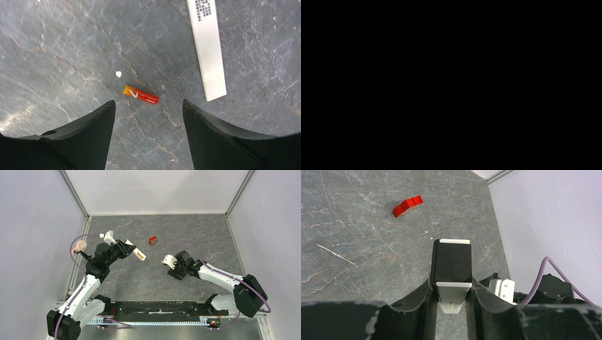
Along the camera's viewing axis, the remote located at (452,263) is 8.7 centimetres out.
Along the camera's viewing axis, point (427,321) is 7.1 centimetres out.
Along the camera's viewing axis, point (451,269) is 8.6 centimetres out.
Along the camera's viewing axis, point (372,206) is 33.7 centimetres out.
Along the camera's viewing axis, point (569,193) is 66.4 centimetres out.
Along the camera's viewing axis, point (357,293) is 27.9 centimetres out.
